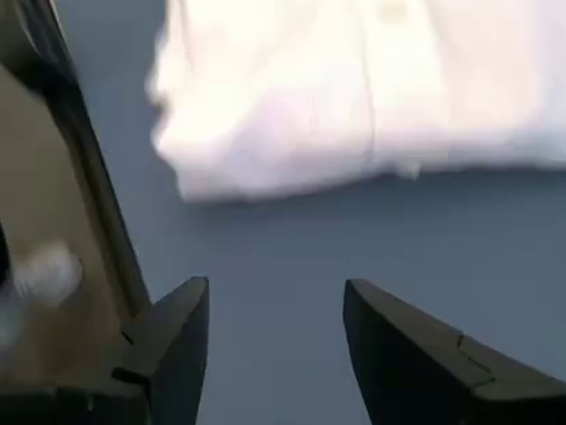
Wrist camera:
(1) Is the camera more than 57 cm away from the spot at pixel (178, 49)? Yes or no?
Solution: no
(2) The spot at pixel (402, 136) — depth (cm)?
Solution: The spot at pixel (402, 136) is at a depth of 20 cm.
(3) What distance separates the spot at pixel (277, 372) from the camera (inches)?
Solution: The distance from the camera to the spot at pixel (277, 372) is 9 in.
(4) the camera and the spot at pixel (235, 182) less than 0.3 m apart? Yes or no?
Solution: yes
